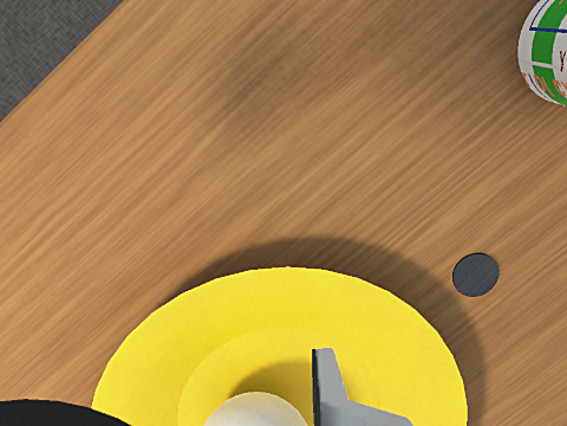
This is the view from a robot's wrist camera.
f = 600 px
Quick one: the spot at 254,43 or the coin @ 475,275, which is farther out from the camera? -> The coin @ 475,275 is deeper.
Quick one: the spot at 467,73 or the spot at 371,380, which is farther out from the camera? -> The spot at 371,380 is deeper.
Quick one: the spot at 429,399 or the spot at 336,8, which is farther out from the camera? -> The spot at 429,399 is deeper.
